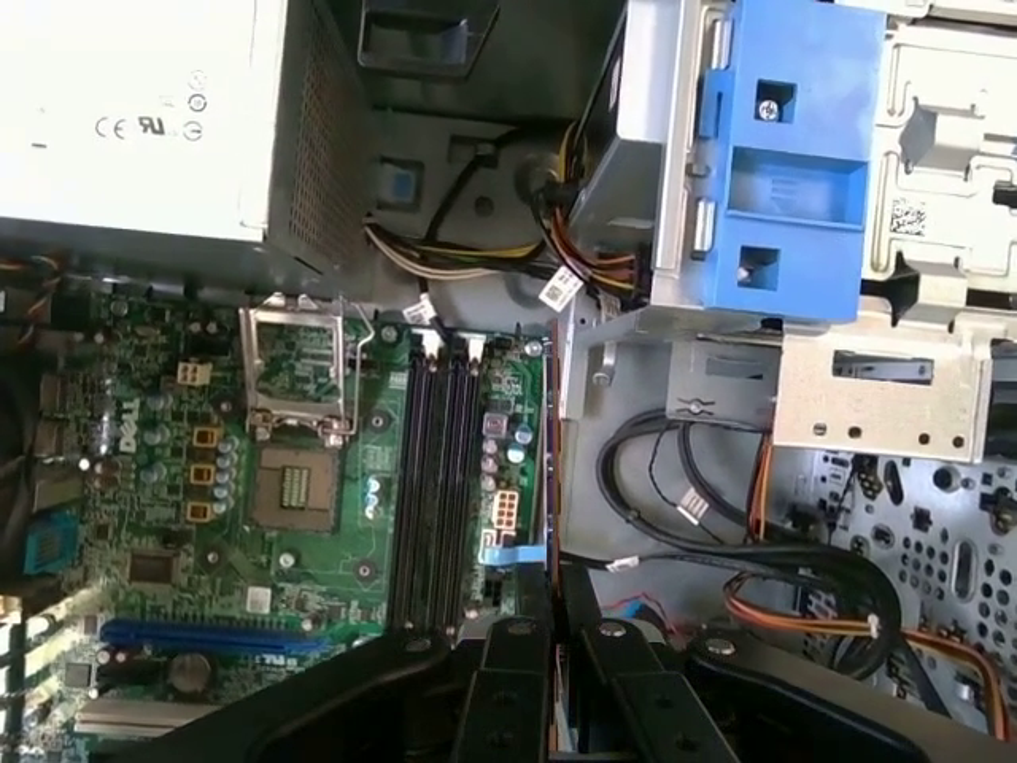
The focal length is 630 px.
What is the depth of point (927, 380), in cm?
17.4
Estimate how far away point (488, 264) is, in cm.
31.2
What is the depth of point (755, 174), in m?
0.167
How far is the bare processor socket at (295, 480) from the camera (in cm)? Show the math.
Physical size ≈ 3.9 cm
Edge pixels: (292, 528), (298, 449)
Size in the image = √((298 − 292)² + (528 − 449)²) = 79 px
Depth = focal length × physical size ÷ size in the image = 630 × 3.9 ÷ 79 = 31.1 cm
